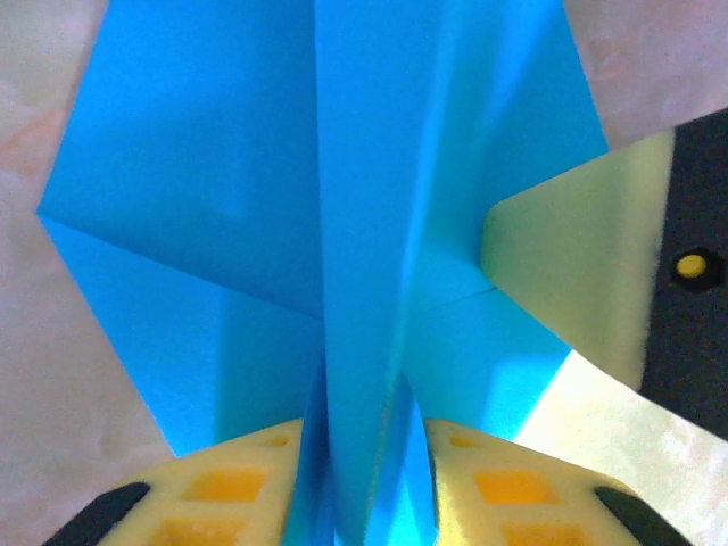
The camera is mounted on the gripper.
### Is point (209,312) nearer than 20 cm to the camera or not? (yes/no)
yes

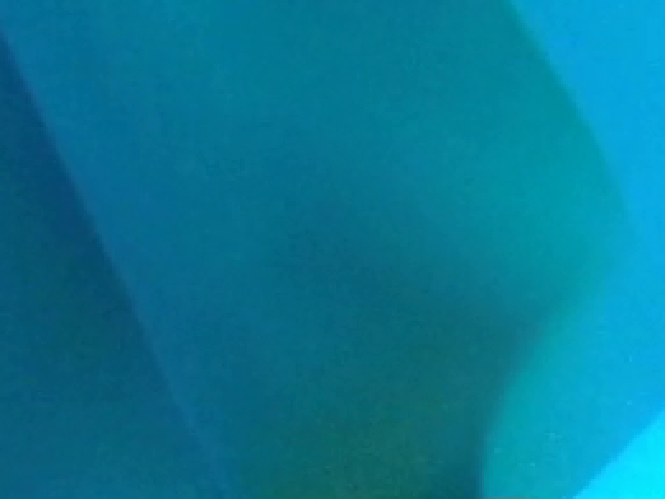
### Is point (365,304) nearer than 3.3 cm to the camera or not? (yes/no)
no

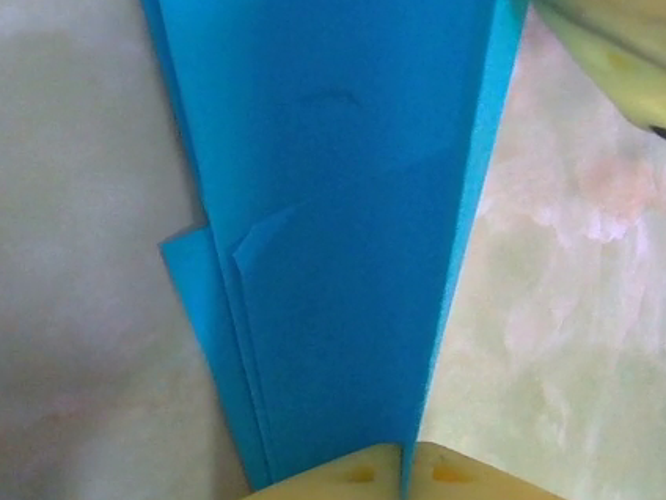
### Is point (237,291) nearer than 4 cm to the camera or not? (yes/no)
no

